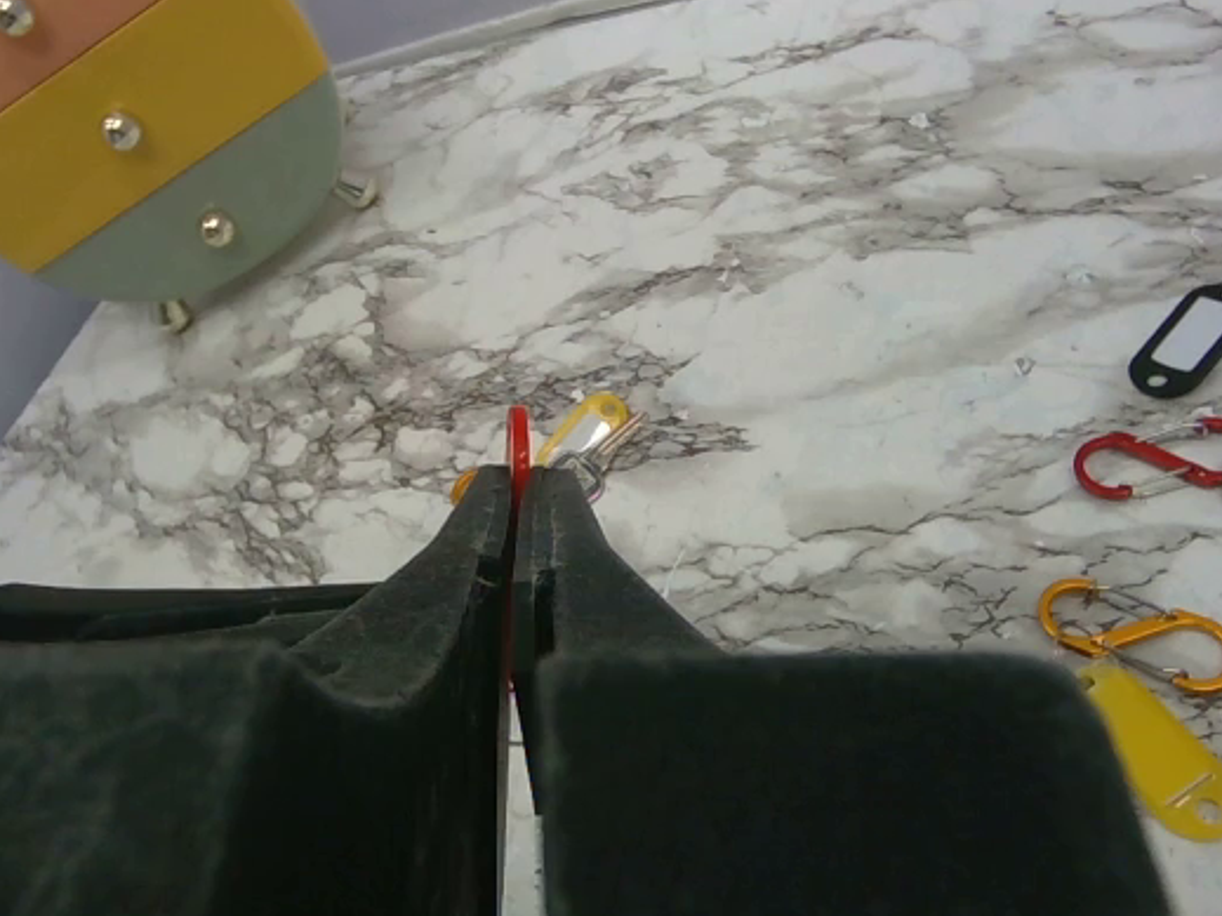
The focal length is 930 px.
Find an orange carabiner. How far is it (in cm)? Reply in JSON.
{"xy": [1152, 620], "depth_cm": 26.7}
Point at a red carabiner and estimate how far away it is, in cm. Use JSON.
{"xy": [1178, 467], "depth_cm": 28.5}
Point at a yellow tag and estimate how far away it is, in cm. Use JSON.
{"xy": [1178, 778], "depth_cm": 24.1}
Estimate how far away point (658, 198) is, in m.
0.482
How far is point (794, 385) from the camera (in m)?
0.375
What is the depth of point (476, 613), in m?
0.087
